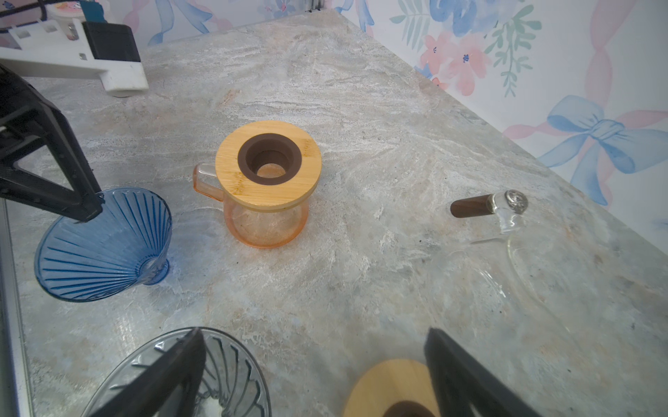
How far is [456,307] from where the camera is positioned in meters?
0.272

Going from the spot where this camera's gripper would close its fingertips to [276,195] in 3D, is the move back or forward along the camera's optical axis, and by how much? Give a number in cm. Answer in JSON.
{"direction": "forward", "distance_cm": 10.8}

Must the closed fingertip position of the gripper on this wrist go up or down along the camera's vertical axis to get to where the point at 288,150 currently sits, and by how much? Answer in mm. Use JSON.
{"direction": "up", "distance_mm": 104}

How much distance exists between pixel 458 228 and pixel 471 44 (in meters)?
0.346

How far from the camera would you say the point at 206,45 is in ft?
1.582

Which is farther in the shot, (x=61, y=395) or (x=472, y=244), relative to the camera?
(x=472, y=244)

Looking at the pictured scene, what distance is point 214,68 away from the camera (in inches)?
17.64

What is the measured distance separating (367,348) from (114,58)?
1.089 ft

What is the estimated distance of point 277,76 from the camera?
45.6 centimetres

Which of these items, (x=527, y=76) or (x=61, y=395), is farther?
(x=527, y=76)

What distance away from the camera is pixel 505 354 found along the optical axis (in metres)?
0.253

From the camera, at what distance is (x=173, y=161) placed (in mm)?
332

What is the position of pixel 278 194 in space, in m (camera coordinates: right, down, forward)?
(-0.033, -0.011, 0.203)

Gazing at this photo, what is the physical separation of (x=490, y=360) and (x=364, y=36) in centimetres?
64.3

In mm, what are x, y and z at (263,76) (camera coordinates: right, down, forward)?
(-101, -237, 451)

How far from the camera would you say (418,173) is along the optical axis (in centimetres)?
37.0

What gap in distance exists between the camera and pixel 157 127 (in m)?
0.359

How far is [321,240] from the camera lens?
296mm

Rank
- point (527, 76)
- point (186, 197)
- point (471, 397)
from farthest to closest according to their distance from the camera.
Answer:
point (527, 76)
point (186, 197)
point (471, 397)

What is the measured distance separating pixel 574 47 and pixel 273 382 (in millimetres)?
577

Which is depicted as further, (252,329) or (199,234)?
(199,234)

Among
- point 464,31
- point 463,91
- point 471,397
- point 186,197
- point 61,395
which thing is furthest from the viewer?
point 463,91

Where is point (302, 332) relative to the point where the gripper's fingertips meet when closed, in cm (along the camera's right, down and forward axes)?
(-1.3, 7.0, 14.9)

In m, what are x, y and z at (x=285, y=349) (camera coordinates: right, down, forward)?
(-0.030, 0.132, 0.233)

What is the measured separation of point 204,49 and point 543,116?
2.100ft

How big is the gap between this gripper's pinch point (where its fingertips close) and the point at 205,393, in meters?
0.168

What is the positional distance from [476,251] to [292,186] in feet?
0.875
